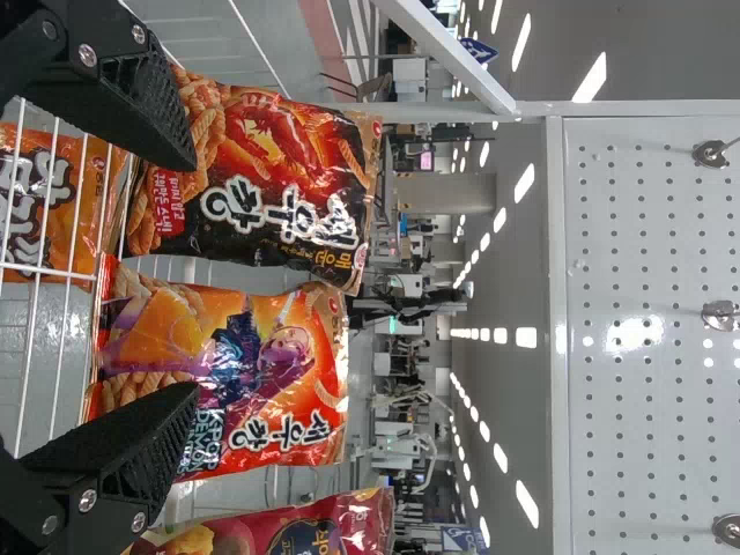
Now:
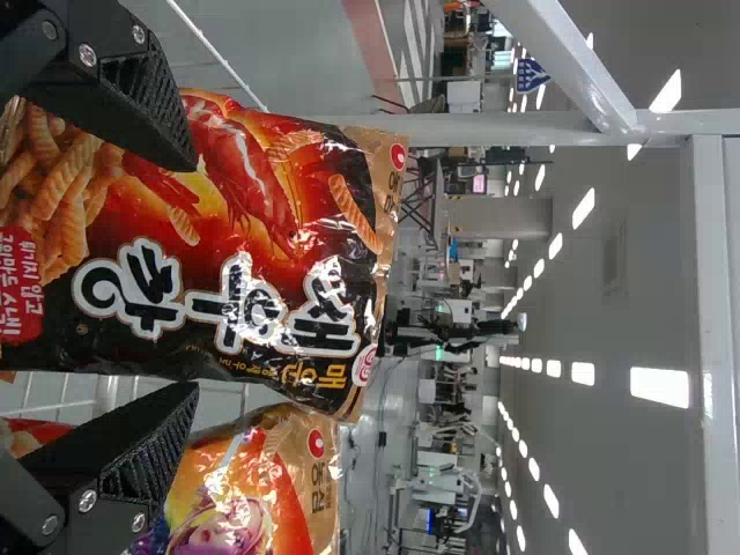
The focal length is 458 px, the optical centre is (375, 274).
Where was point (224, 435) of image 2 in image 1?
[283, 293]
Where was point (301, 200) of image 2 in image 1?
[324, 154]
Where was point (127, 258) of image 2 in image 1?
[230, 187]
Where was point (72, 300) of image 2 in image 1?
[201, 210]
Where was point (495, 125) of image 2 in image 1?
[434, 110]
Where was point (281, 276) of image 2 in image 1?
[315, 198]
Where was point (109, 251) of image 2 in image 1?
[220, 183]
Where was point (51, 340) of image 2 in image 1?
[189, 234]
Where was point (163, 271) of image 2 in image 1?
[251, 194]
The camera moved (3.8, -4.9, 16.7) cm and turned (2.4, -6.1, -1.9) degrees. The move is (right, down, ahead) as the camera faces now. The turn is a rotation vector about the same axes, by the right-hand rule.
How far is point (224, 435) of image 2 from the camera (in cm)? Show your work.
Match in image 1: (283, 293)
Lens distortion: small
With the camera's turn undone = (283, 293) rotated by (-2.4, 6.1, 1.9) degrees = (332, 310)
Parallax in y = 310 - 435 = -125 px
Pixels from centre = 310 - 274 = 36 px
Depth = (focal length * move down - pixels from centre * move ahead) / parallax = (458 * (-4.9) - 36 * 16.7) / (-125) = (-2244.2 - 601.2) / (-125) = -2845.4 / (-125) = 22.8 cm
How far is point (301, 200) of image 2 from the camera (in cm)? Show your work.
Match in image 1: (324, 154)
Lens distortion: small
With the camera's turn undone = (324, 154) rotated by (-2.4, 6.1, 1.9) degrees = (377, 174)
Parallax in x = 377 - 301 = 76 px
Pixels from centre = 377 - 375 = 2 px
Depth = (focal length * move right - pixels from centre * move ahead) / parallax = (458 * 3.8 - 2 * 16.7) / 76 = (1740.4 - 33.4) / 76 = 1707 / 76 = 22.5 cm
